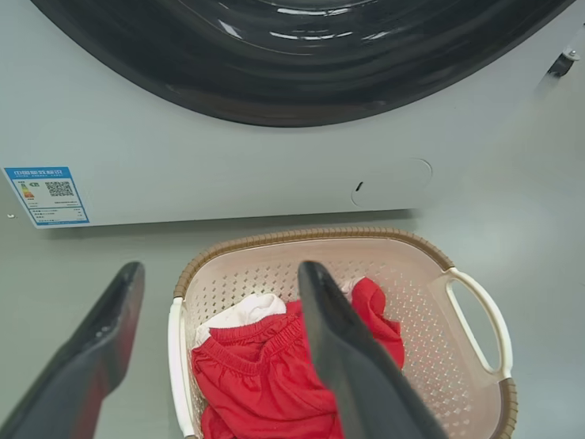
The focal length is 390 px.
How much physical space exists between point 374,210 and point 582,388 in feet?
1.253

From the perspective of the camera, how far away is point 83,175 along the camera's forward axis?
1.377 ft

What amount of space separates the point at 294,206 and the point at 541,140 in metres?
0.658

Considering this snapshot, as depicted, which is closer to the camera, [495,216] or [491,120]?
[491,120]

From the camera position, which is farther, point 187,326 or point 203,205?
point 203,205

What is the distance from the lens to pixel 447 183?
0.589m

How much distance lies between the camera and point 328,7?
0.349m

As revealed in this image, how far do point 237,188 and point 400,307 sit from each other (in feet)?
0.815

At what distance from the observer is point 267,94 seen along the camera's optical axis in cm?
35.7

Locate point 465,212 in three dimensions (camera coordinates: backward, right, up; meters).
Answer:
(-0.721, 0.292, 0.008)

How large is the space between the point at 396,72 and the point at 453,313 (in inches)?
9.74

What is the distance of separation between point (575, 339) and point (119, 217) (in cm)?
69.4

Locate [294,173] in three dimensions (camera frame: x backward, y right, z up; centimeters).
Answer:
(-49.9, 0.2, 5.6)

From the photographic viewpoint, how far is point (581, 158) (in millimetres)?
942

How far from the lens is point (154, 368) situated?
1.395 ft

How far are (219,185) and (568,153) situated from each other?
2.687 ft

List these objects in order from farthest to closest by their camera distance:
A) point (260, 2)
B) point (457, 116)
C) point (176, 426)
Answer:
1. point (457, 116)
2. point (176, 426)
3. point (260, 2)

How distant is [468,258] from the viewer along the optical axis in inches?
25.98

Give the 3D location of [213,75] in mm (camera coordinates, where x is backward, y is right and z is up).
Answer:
(-334, -68, 122)

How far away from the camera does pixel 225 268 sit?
0.399m

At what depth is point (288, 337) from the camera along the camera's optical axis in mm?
423

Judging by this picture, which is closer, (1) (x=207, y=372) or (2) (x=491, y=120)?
(1) (x=207, y=372)

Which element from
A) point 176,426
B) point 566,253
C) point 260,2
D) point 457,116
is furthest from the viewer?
point 566,253
